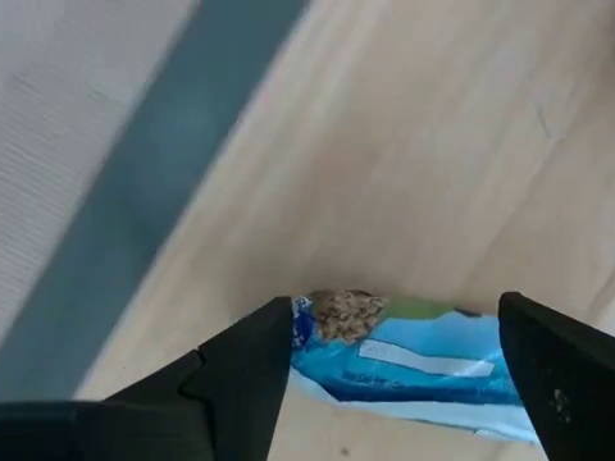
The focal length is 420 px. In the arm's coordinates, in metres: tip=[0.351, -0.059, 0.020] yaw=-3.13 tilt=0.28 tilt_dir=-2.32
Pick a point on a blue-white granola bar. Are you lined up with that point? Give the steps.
Blue-white granola bar: at (402, 365)
Spot straight below the gripper: (367, 279)
Offset right in the image ≈ 0.007 m
Offset up in the image ≈ -0.022 m
Image right, in the arm's axes = (cos(yaw), sin(yaw)) = (cos(-3.13), sin(-3.13)) = (-1.000, -0.012)
Image up, in the arm's axes = (-sin(yaw), cos(yaw)) = (0.012, -1.000)
Move = offset right × image right + offset up × image up = 0.007 × (-1.000, -0.012) + (-0.022) × (0.012, -1.000) = (-0.007, 0.022) m
Target = tip + move = (0.351, -0.059) + (-0.007, 0.022) = (0.344, -0.037) m
Length of the move = √((-0.007)² + 0.022²) = 0.023 m
Lined up (within 0.02 m)? 0.023 ≥ 0.02, so no
